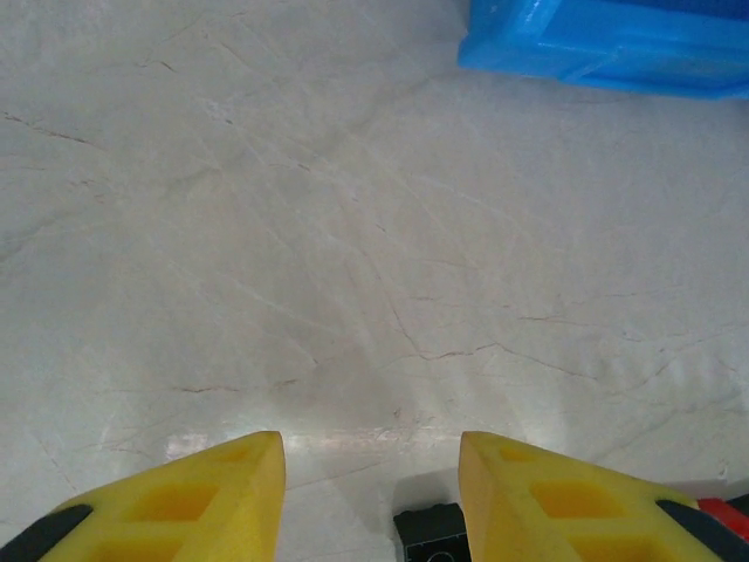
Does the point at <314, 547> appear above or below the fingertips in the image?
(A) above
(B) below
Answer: (B)
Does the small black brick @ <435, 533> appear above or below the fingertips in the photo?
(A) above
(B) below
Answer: (B)
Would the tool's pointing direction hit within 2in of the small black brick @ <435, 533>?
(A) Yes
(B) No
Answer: (B)
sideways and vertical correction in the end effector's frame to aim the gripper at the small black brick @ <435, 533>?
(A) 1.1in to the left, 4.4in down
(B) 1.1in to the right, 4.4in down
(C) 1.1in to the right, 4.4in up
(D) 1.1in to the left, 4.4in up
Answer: (B)
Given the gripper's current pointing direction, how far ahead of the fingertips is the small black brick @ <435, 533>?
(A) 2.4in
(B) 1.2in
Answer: (A)
